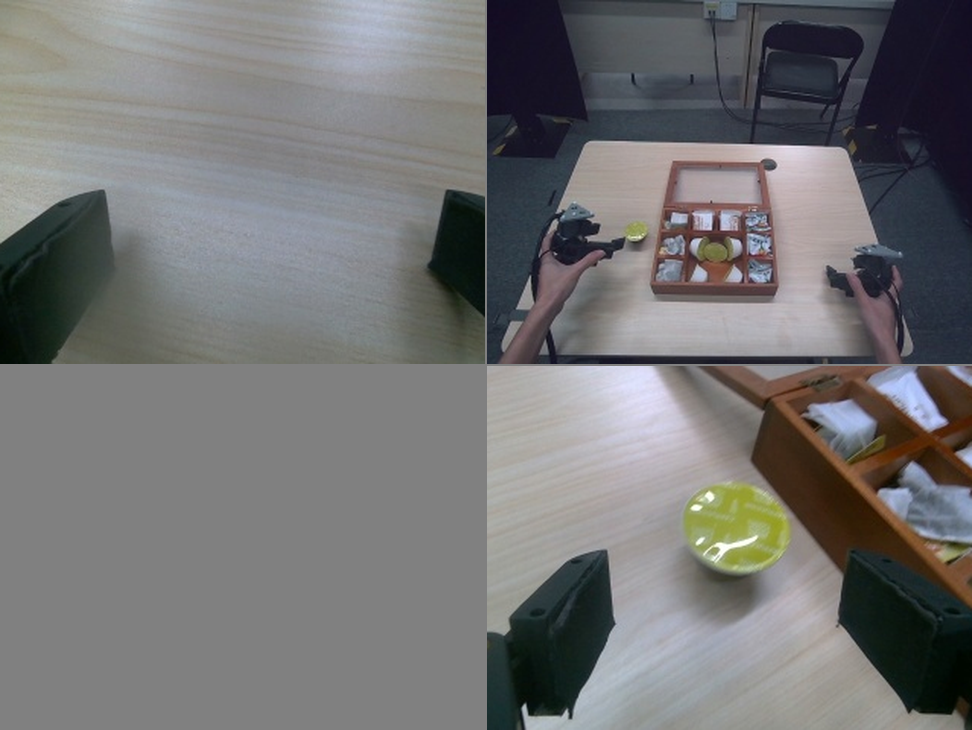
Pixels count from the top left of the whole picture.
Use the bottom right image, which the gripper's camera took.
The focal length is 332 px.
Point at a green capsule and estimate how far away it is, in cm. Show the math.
Location: (737, 528)
Endpoints: (684, 529), (789, 529)
Apparent size = 789 - 684 = 105 px
Physical size ≈ 5.1 cm
Depth = focal length × physical size / apparent size = 332 × 5.1 / 105 = 16.1 cm
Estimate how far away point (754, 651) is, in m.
0.167
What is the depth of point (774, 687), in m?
0.159
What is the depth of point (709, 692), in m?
0.155
